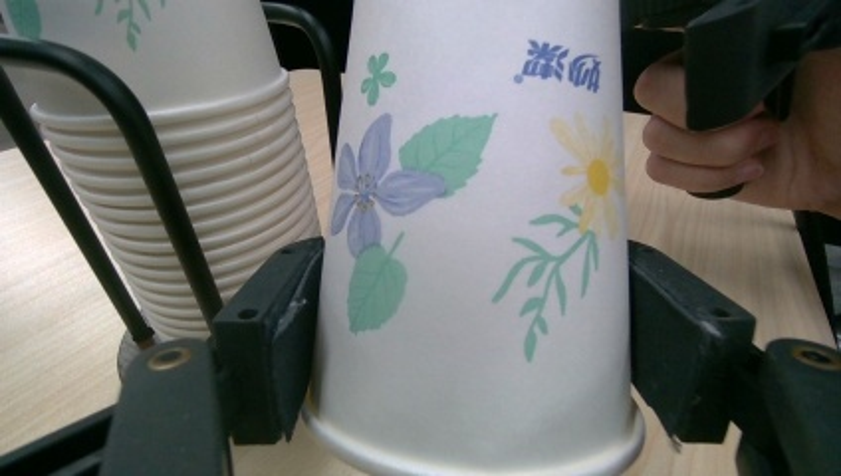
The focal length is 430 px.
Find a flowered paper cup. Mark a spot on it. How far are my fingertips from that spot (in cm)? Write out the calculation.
Where the fingertips would meet: at (457, 266), depth ≈ 11.4 cm
Flowered paper cup: at (471, 381), depth ≈ 5.6 cm
Ahead = object depth - fingertip depth = 5.6 - 11.4 = -5.8 cm
Right of the fingertips ≈ -0.3 cm
Down from the fingertips ≈ 1.1 cm
Straight-line distance = √(ahead² + right² + down²) = √((-5.8)² + (-0.3)² + 1.1²) = 5.9 cm
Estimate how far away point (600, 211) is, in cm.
6.3
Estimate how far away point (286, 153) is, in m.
0.142
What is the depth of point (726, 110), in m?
0.092
